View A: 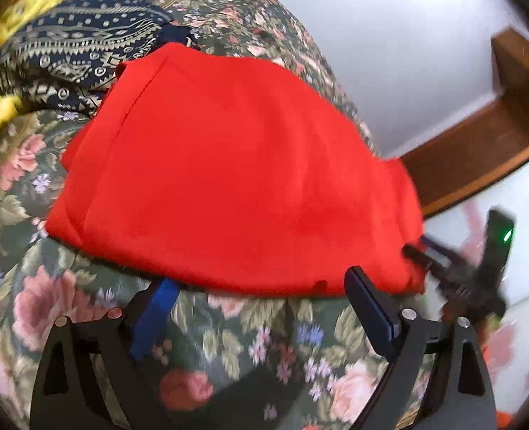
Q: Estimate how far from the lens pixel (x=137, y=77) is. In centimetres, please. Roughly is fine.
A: 11
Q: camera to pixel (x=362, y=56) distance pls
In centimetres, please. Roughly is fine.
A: 117
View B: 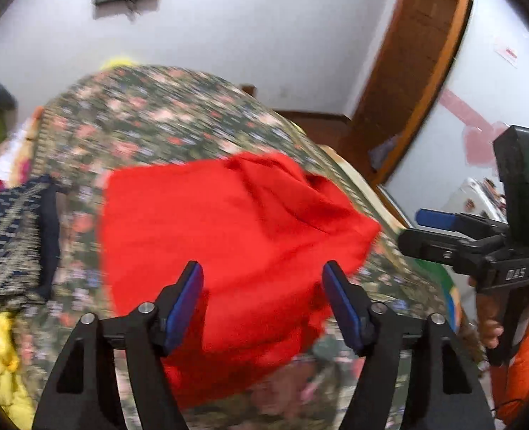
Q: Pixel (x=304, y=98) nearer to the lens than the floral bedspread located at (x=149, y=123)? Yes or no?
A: no
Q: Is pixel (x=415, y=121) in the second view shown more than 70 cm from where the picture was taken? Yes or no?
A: yes
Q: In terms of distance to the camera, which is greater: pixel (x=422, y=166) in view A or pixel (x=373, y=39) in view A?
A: pixel (x=422, y=166) in view A
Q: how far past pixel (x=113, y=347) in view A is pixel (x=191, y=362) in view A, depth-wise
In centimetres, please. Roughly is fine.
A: 4
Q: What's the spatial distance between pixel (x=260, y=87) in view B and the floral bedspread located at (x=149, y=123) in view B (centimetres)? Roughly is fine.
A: 143
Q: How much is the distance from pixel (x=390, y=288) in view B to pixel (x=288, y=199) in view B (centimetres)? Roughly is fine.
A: 19
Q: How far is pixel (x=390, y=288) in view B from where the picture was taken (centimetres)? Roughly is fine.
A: 25
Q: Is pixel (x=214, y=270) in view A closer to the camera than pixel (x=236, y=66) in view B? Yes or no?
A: yes
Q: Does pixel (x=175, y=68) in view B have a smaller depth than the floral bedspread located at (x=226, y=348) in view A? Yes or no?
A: no
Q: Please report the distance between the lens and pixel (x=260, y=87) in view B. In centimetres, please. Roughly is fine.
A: 152
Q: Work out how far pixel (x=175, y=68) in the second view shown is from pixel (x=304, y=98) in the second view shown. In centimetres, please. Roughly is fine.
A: 148
